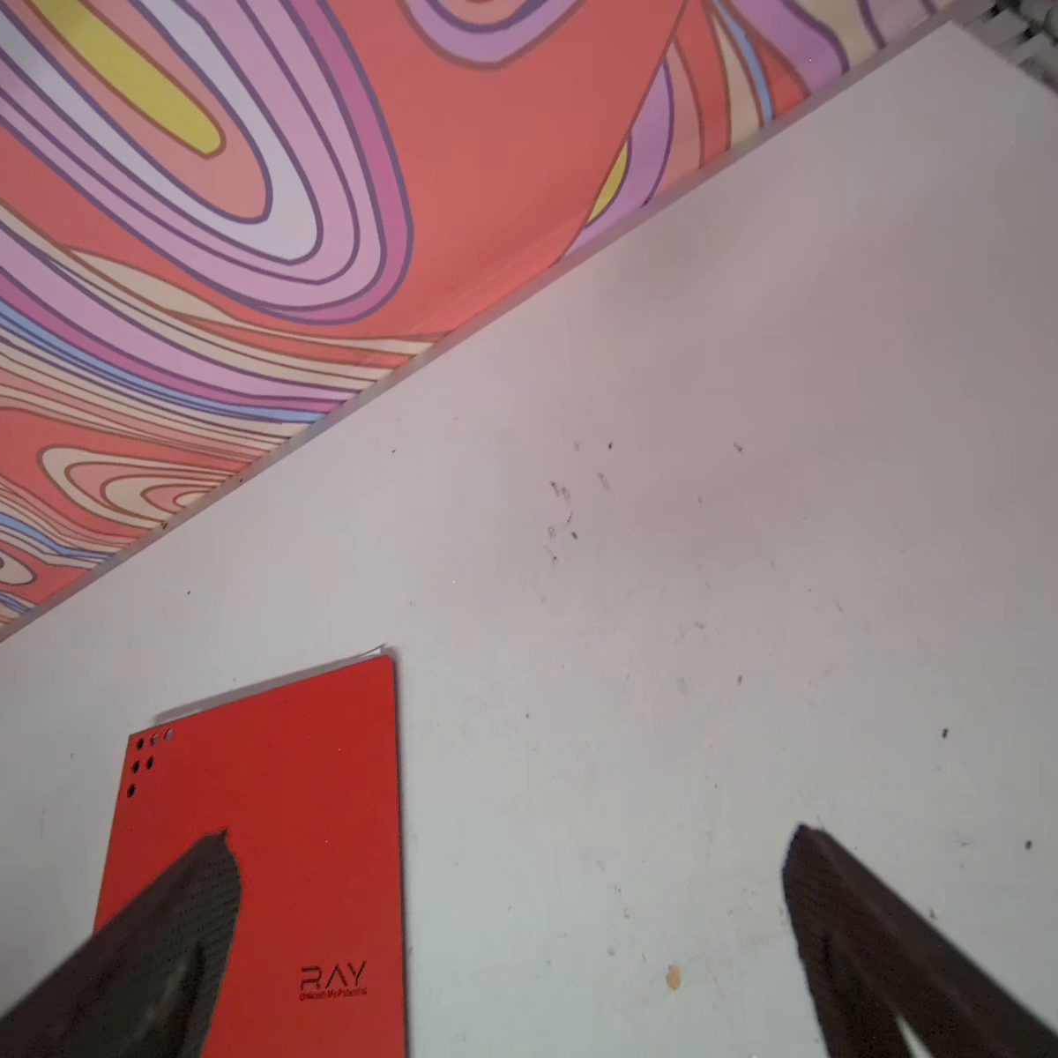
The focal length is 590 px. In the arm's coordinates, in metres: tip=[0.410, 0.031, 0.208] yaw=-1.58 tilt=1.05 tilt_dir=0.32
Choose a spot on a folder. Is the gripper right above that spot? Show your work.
Folder: at (286, 825)
Spot straight below the gripper: (727, 864)
Offset right in the image ≈ -0.255 m
Offset up in the image ≈ 0.021 m
Image right, in the arm's axes = (cos(yaw), sin(yaw)) = (cos(-1.58), sin(-1.58)) = (-0.009, -1.000)
Image up, in the arm's axes = (-sin(yaw), cos(yaw)) = (1.000, -0.009)
Move = offset right × image right + offset up × image up = -0.255 × (-0.009, -1.000) + 0.021 × (1.000, -0.009) = (0.023, 0.255) m
Goal = tip + move = (0.410, 0.031) + (0.023, 0.255) = (0.433, 0.286) m
Length of the move = √(0.023² + 0.255²) = 0.256 m
Lined up (within 0.02 m)? 0.256 ≥ 0.02, so no
